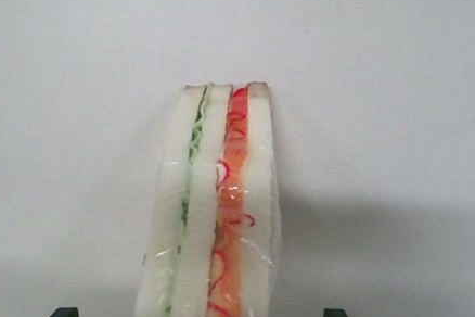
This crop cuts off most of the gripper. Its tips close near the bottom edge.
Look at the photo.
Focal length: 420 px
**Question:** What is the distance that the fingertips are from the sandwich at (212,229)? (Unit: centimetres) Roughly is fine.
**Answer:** roughly 3 cm

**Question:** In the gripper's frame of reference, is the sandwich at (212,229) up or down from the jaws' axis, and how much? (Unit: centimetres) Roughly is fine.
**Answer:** 3 cm up

